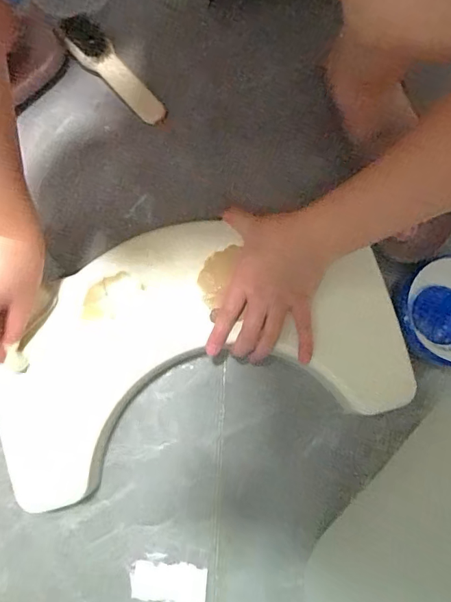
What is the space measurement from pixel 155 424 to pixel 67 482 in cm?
10.2

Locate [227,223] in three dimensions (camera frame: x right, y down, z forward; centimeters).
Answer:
(0.2, -8.2, 47.2)

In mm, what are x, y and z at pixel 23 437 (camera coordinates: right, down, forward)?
(-193, 131, 425)

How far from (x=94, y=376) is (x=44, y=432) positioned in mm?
71

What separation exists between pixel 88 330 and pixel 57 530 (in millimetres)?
205

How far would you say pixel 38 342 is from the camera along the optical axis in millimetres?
439

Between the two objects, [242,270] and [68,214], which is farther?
[68,214]

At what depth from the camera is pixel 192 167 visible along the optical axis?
54.8 cm

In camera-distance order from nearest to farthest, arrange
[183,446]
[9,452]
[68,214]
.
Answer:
[9,452]
[183,446]
[68,214]

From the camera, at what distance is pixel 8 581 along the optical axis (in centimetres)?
43.9

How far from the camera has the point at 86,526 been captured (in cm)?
44.7

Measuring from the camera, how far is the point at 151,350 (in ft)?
1.461

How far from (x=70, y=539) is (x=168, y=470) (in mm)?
116

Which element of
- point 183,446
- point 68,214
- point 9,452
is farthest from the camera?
point 68,214

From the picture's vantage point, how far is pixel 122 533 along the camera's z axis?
44.6cm

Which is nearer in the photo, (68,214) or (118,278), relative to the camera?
(118,278)

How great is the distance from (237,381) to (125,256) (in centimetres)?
17.6

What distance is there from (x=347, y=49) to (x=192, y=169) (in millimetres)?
209

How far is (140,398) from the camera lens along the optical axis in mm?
480

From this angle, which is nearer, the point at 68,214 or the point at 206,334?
the point at 206,334

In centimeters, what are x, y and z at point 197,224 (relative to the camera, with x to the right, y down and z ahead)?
(-3.0, -8.1, 47.6)

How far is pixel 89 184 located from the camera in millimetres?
534

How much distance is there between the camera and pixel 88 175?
0.536m
